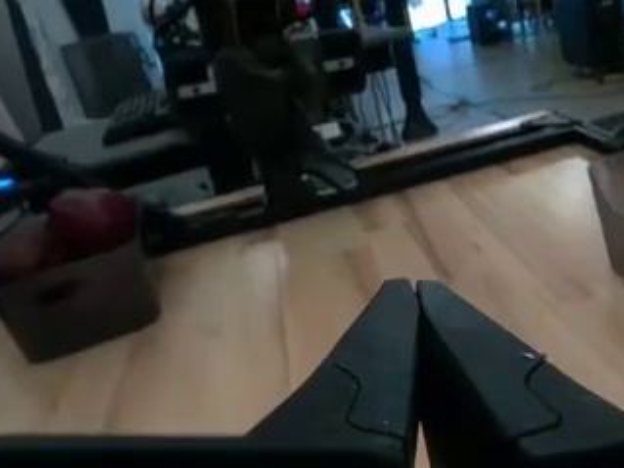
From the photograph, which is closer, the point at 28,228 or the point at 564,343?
the point at 564,343

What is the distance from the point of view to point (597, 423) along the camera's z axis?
0.195ft

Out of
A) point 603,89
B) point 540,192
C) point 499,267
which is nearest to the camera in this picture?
point 499,267

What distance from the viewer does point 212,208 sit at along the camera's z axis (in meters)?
0.821

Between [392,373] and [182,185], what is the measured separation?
1.114 metres

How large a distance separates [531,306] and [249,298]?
0.849 ft

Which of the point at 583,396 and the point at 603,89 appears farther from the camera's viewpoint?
the point at 603,89

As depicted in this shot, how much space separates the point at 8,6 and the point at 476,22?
3.602 meters

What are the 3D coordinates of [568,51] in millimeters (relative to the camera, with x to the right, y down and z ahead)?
(1953, -1383, 4647)

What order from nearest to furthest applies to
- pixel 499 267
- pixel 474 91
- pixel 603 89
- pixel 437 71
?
pixel 499 267 → pixel 603 89 → pixel 474 91 → pixel 437 71

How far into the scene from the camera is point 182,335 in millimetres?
565

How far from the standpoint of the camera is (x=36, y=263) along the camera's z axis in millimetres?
569

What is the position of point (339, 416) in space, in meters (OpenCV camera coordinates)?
(0.003, 0.018, 0.063)

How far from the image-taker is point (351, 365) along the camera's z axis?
0.075 meters

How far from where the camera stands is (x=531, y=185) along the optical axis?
26.94 inches

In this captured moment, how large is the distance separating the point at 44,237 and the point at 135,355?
137 millimetres

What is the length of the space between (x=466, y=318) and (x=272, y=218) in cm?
68.7

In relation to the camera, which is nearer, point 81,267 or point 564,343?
point 564,343

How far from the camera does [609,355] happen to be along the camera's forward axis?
392 mm

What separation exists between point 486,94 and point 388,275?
13.449 ft

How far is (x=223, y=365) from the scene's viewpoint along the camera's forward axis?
503 mm

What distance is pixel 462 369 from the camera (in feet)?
0.240

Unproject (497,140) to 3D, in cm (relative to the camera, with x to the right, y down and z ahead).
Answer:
(24.2, -12.2, 80.7)
